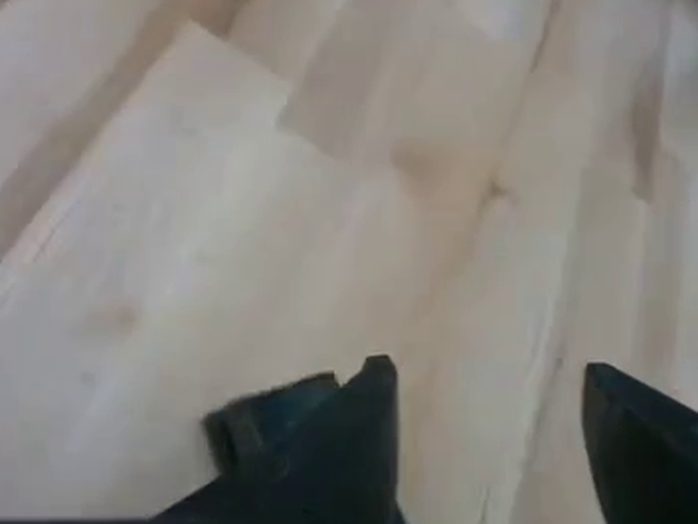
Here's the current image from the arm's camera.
Work out how far pixel (242,380) is from the camera's viewpoint. Tell me briefly.
Answer:
It's about 19.3 cm away.
Need depth of pixel (178,341) from the camera. Tell me briefly.
Answer:
Somewhere near 19.1 cm.
Would you say pixel (68,123) or pixel (412,95) is farther from the camera? Tell me briefly.
Answer:
That would be pixel (412,95).
Please compute the straight-line distance between pixel (178,341) and pixel (34,402). Tell me briefly.
Answer:
Approximately 3.8 cm.
I'm trying to tell which is farther from the camera, pixel (260,127) or pixel (34,402). Tell me briefly.
Answer:
Pixel (260,127).
What is the true 3D distance from pixel (412,95) to pixel (260,127)? Tell me briefly.
Answer:
Somewhere around 7.1 cm.
